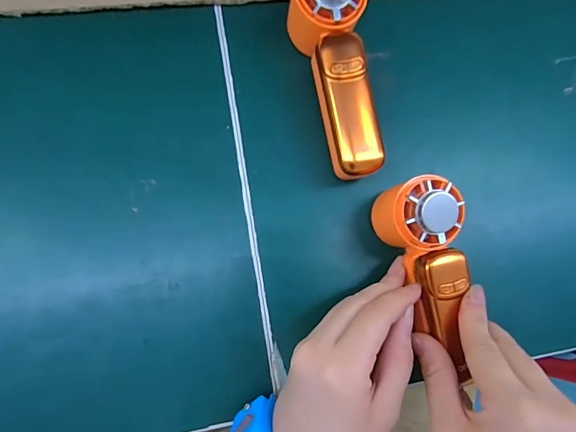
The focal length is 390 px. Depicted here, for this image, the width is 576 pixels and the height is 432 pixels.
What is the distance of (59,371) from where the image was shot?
0.774ft

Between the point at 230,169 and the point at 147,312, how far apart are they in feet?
0.345

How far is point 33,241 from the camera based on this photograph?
0.245 metres

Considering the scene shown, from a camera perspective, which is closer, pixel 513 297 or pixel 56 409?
pixel 56 409

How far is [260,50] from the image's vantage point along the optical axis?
277mm

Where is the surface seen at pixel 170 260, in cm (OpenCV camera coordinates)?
(-7.4, 2.9, 25.3)

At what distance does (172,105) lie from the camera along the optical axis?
267mm

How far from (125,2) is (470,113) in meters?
0.243

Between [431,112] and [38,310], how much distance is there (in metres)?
0.287

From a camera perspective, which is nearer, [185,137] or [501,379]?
[501,379]

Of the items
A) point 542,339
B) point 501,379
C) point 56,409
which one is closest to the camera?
point 501,379

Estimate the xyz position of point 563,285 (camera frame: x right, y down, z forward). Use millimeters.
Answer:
(209, 53, 278)

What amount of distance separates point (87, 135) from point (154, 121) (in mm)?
42

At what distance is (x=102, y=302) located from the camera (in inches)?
9.52

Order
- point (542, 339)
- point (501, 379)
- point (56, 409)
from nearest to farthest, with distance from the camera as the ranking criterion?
point (501, 379) < point (56, 409) < point (542, 339)

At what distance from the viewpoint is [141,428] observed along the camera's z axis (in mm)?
236

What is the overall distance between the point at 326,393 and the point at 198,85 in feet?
0.680

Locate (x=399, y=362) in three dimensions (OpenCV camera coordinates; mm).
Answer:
(61, 81, 204)

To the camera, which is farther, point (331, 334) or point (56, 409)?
point (56, 409)

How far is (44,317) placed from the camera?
0.788 ft

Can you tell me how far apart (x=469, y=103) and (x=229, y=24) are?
0.580ft

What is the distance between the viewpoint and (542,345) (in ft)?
0.880

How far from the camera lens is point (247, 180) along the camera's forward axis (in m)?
0.264
